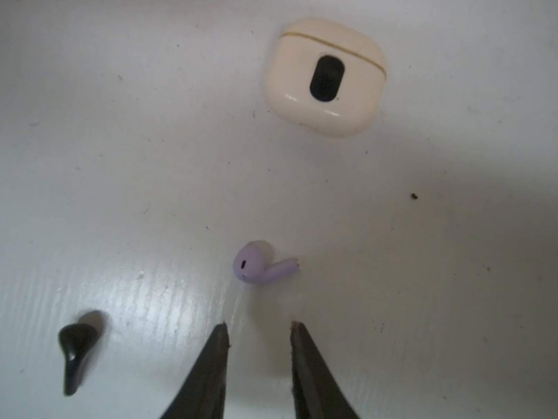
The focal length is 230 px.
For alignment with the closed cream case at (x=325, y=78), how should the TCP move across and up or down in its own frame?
Right 29 millimetres, up 88 millimetres
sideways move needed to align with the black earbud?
Left 81 millimetres
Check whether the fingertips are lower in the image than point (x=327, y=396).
No
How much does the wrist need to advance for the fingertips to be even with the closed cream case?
53 millimetres
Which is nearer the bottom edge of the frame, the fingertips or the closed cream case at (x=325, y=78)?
The fingertips
